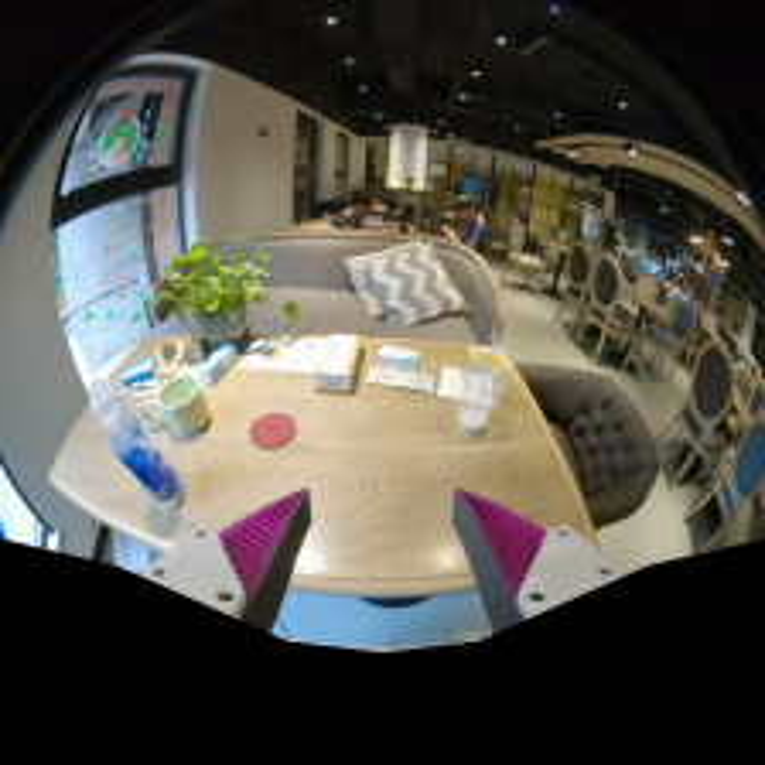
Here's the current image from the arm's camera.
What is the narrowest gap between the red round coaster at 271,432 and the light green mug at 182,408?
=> 8.7 cm.
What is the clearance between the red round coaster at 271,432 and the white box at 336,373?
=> 9.2 cm.
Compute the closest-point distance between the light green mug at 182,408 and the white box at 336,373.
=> 22.2 cm.
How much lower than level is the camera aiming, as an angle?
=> 38 degrees.
